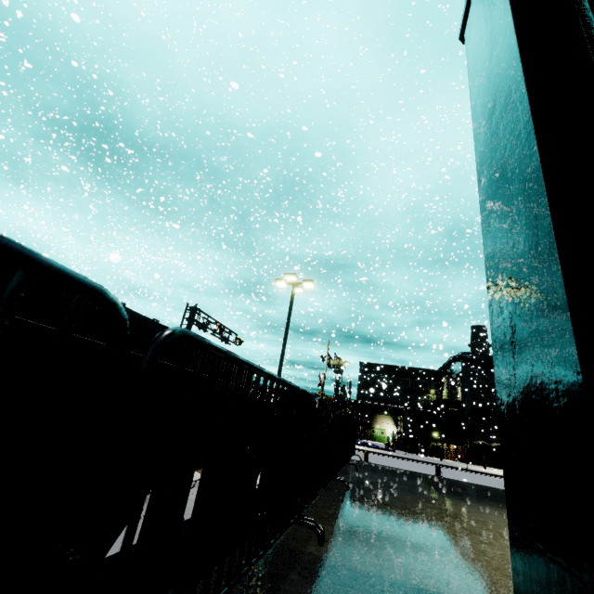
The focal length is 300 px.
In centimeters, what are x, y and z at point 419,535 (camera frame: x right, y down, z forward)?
(107, 209, 260)

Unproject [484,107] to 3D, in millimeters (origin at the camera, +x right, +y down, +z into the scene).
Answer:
(1545, -1568, 2453)

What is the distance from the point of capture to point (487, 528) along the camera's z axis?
3195mm

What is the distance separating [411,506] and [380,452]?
31495mm

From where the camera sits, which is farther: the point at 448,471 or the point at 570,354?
the point at 448,471

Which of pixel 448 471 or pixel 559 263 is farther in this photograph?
pixel 448 471

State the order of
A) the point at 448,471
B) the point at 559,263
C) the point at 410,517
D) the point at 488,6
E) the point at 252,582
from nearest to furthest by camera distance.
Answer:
the point at 559,263, the point at 252,582, the point at 488,6, the point at 410,517, the point at 448,471

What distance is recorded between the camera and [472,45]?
2.91 m

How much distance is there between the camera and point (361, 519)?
2795mm

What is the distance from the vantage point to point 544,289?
138cm

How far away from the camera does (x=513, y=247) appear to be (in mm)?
1742

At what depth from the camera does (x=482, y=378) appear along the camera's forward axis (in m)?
43.4

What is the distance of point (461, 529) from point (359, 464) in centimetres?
398

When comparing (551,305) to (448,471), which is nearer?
(551,305)

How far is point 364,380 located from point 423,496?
61.2 metres

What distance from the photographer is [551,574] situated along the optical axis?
1.22 m

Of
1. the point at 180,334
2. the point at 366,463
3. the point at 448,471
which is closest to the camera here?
the point at 180,334

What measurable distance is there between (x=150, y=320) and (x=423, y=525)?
25.3 ft

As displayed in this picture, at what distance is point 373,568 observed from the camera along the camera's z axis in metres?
1.86

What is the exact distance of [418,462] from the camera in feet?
96.7

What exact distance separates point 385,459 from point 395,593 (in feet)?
98.4

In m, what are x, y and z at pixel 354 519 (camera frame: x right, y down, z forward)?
(0.53, 2.06, 2.76)

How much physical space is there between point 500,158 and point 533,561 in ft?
7.46
